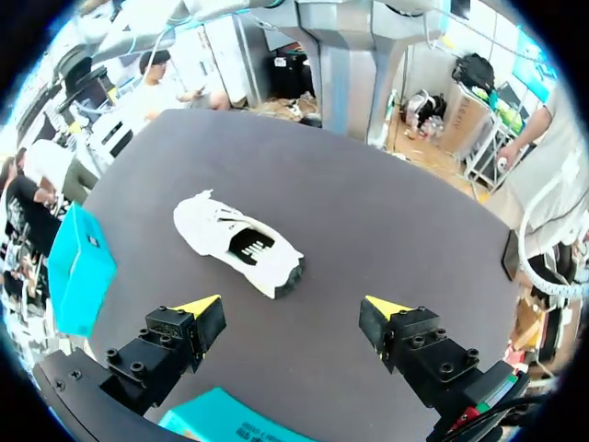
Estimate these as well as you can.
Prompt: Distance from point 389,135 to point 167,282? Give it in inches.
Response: 77.0

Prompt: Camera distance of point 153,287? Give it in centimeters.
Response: 33.7

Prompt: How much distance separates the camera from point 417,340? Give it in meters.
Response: 0.054

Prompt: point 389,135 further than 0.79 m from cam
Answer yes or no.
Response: Yes

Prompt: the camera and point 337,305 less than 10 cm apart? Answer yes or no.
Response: No

